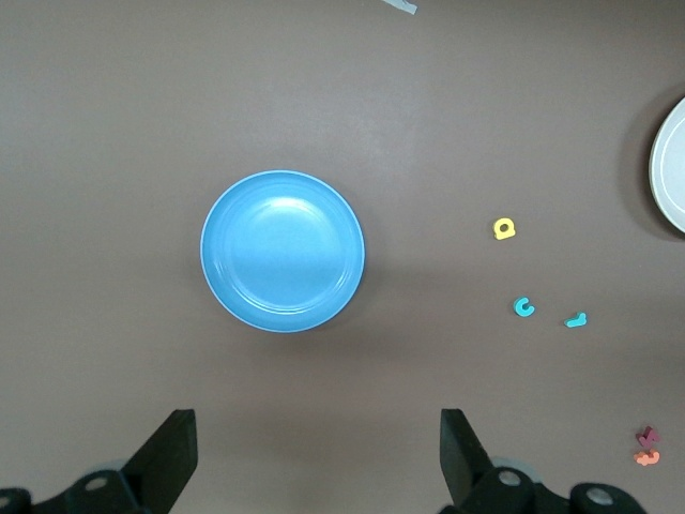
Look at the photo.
Where along the depth axis is the blue plate at pixel [284, 252], counting from the camera? 51.8 centimeters.
i need the depth for the surface at [163, 265] 52.6 centimeters.
What's the camera depth reading for the surface at [352, 159]? 50.6 centimeters.
From this vantage point, how far off is the surface at [604, 383]? 55.5 centimeters.
From where this photo was taken, how far away is the surface at [625, 97]? 49.3 centimeters.
Depth reading at the surface at [147, 187]? 51.0 centimeters.
